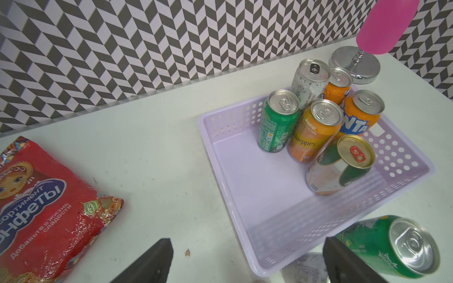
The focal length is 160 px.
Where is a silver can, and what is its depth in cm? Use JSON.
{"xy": [310, 81], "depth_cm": 25.8}
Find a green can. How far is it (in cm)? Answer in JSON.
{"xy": [280, 109], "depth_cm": 26.9}
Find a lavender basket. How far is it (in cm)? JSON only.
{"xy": [283, 219], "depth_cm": 29.7}
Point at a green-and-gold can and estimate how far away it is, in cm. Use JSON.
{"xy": [345, 161], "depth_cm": 22.9}
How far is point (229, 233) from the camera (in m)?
0.28
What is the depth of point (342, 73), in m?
0.32
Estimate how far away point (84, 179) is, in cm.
31.9
